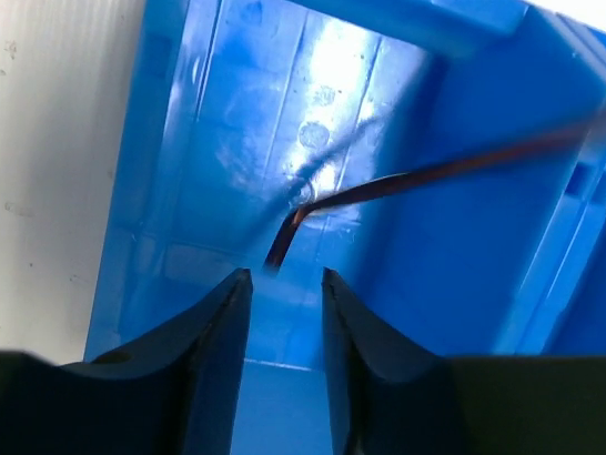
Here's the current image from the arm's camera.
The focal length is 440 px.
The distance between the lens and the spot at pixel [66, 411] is 1.7 inches.
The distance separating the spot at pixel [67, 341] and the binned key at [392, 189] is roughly 8.2 inches.
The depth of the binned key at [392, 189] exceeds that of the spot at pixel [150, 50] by 5.5 inches.
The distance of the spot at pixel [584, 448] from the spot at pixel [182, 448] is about 2.5 inches.
